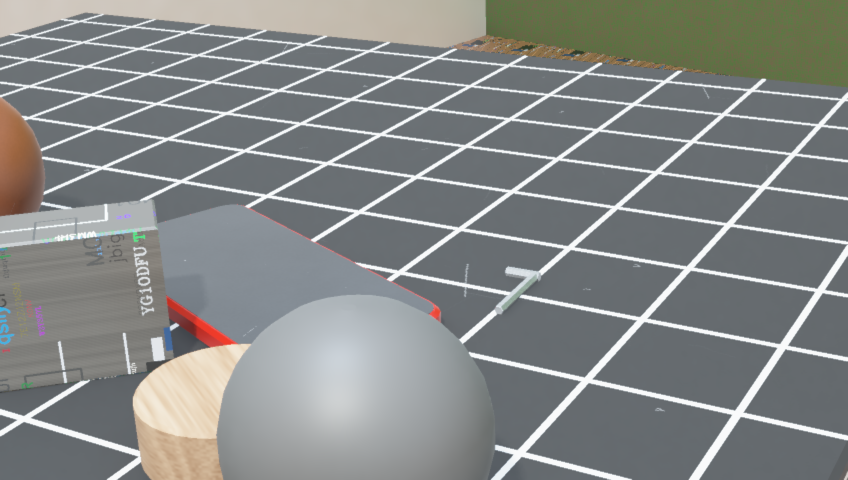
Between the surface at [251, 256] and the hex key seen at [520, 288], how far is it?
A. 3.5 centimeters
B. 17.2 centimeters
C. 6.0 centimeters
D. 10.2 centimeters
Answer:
D. 10.2 centimeters
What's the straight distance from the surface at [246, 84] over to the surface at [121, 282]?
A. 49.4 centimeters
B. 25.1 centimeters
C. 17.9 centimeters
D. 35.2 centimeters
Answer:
D. 35.2 centimeters
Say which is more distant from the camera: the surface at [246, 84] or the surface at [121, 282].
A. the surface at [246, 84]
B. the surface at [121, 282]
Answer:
A. the surface at [246, 84]
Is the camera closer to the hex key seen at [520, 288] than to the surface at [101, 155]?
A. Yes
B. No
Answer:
A. Yes
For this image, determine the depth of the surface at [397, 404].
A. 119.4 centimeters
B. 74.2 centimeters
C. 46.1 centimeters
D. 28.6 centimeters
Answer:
D. 28.6 centimeters
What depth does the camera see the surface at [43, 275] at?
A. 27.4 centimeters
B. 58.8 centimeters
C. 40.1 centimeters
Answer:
C. 40.1 centimeters
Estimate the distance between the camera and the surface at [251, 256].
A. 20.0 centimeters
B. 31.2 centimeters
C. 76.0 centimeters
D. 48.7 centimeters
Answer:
D. 48.7 centimeters
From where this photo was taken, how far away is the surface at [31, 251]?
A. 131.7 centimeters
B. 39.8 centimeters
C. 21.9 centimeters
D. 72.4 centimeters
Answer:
B. 39.8 centimeters
